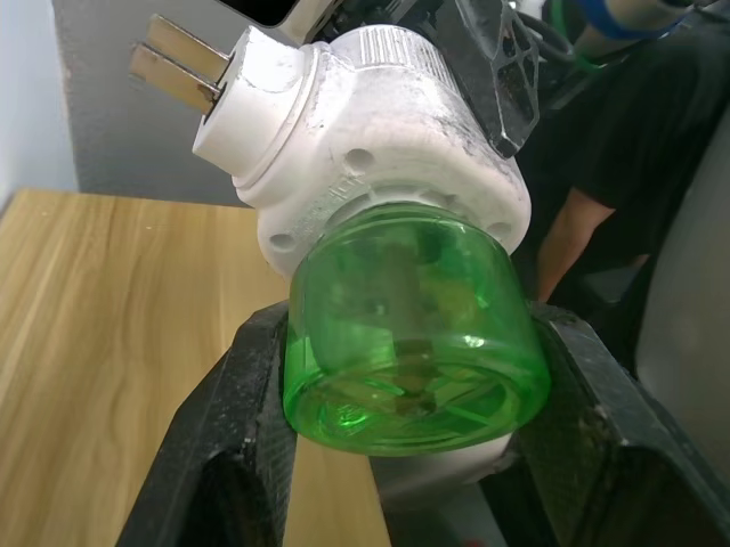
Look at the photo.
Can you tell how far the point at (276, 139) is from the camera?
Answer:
8.3cm.
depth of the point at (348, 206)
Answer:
8.6cm.
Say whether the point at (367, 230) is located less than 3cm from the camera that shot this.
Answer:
No.
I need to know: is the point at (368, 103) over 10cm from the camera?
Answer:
No.
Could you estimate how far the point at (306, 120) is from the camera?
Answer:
8.2cm.
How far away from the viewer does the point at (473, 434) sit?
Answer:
7.7cm.
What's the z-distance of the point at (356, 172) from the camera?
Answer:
8.2cm.
